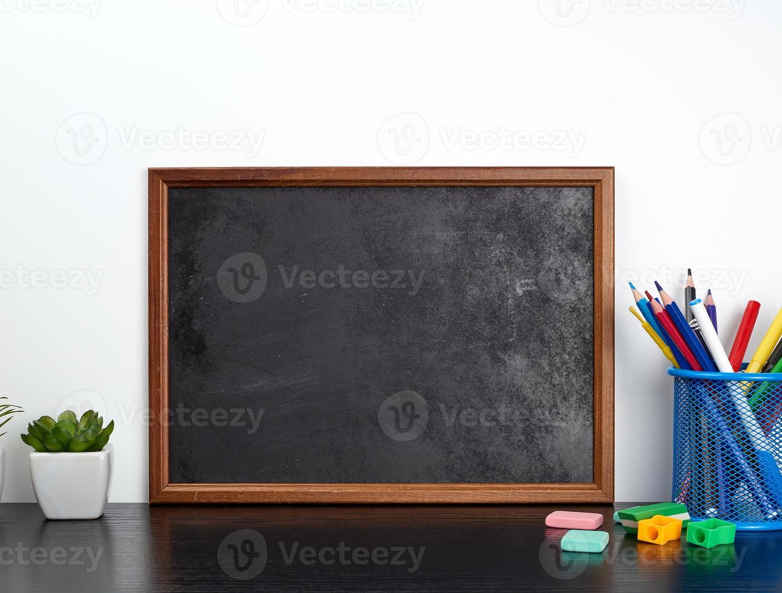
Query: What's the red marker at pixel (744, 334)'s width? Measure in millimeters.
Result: 10mm
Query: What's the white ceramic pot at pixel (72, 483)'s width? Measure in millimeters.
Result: 51mm
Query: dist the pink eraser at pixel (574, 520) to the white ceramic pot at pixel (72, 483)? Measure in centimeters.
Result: 32.5cm
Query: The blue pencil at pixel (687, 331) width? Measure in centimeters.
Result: 0.7cm
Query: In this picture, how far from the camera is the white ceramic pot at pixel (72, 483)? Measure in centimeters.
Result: 67.2cm
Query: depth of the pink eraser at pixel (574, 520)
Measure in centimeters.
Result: 64.5cm
